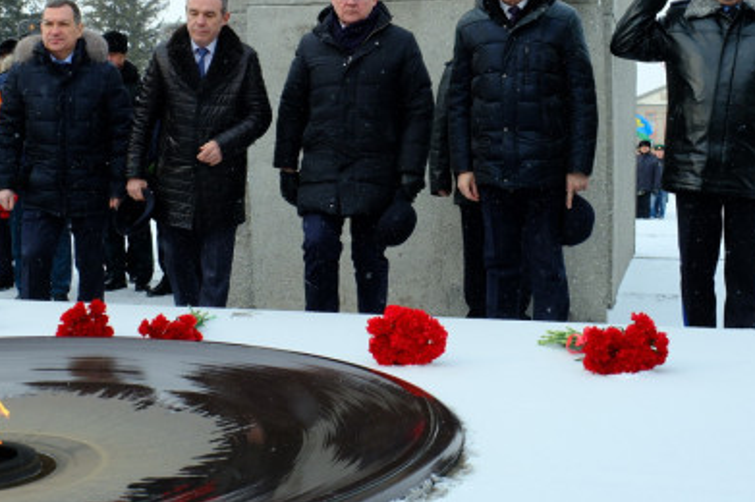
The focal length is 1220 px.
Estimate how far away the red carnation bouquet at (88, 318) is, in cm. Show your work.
Endpoints: (56, 330), (114, 330)
Physical span ≈ 16.1 cm
Apparent span = 114 - 56 = 58 px
Distance from the camera = focal length × physical span / apparent span = 1220 × 16.1 / 58 = 338.7 cm
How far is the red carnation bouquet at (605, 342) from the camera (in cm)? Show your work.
Endpoints: (540, 343), (653, 320)
Physical span ≈ 27.0 cm
Apparent span = √((653 - 540)² + (343 - 320)²) = 115 px
Distance from the camera = focal length × physical span / apparent span = 1220 × 27.0 / 115 = 286.4 cm
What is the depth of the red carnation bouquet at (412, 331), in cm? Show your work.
Endpoints: (368, 335), (448, 335)
Physical span ≈ 19.4 cm
Apparent span = 448 - 368 = 80 px
Distance from the camera = focal length × physical span / apparent span = 1220 × 19.4 / 80 = 295.9 cm
